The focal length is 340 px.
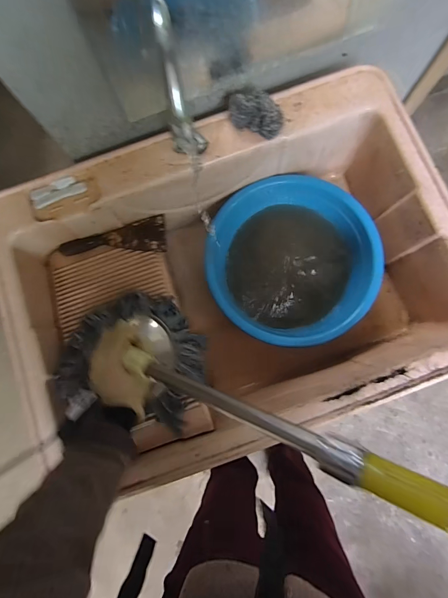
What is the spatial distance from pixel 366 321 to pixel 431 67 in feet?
2.05

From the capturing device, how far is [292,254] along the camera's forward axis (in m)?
0.73

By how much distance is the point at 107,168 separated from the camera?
23.50 inches

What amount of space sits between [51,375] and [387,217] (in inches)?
27.77

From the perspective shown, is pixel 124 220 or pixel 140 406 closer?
pixel 140 406

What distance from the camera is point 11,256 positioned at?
0.58 m

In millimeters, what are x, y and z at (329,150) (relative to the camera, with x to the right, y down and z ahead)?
(221, -311, 691)

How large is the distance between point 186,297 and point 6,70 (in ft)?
1.75

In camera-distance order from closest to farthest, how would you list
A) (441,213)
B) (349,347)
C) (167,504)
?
(441,213)
(349,347)
(167,504)

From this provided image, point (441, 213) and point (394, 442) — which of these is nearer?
point (441, 213)

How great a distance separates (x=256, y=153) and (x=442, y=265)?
385 mm

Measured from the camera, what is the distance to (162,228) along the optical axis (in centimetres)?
67.8

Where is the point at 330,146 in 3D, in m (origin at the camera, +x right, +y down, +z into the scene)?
(0.216, -0.311, 0.670)

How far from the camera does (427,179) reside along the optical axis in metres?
0.57

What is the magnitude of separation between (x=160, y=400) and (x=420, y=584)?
1293 millimetres

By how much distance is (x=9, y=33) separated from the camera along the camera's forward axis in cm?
39.3

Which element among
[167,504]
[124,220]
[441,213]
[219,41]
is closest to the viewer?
[219,41]

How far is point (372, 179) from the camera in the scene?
683 mm

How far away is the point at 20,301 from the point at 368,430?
4.050 ft

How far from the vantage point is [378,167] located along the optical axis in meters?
0.65

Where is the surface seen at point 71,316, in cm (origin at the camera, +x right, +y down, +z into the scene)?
(-29.4, 3.2, 64.5)

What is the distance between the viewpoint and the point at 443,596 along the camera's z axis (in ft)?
3.85
